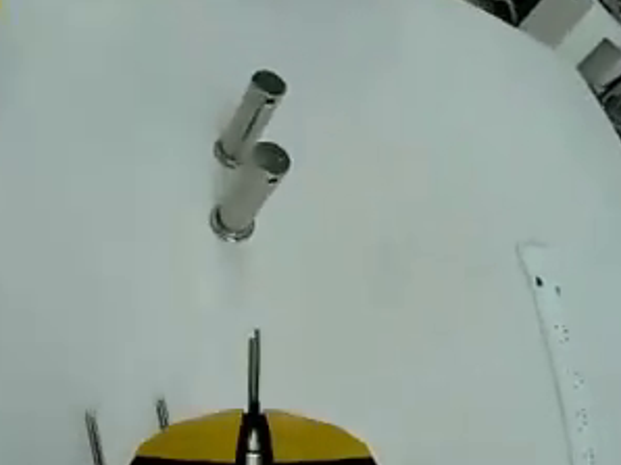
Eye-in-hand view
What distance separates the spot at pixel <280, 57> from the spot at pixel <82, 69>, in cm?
16.2 centimetres

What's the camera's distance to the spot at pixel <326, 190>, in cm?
29.9 centimetres

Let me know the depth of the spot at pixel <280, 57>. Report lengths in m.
0.347 metres

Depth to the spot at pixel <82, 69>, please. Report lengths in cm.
25.5 centimetres

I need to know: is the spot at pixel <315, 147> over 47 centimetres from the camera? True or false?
false

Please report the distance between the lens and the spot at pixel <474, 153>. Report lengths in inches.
16.2 inches

